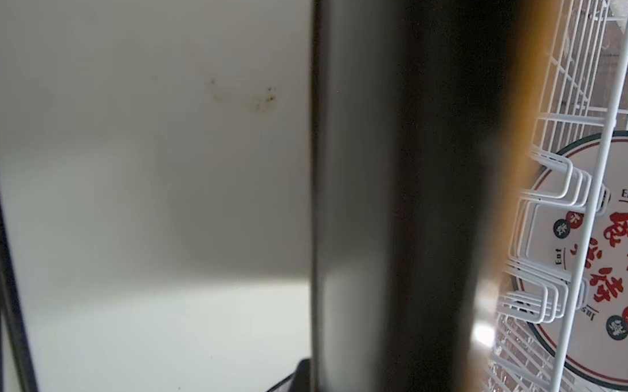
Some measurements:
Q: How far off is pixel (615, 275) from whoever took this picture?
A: Around 31.5 centimetres.
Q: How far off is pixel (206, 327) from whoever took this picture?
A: Around 16.8 centimetres.
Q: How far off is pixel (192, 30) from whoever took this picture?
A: Around 14.0 centimetres.
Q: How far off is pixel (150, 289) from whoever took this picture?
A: Around 14.9 centimetres.
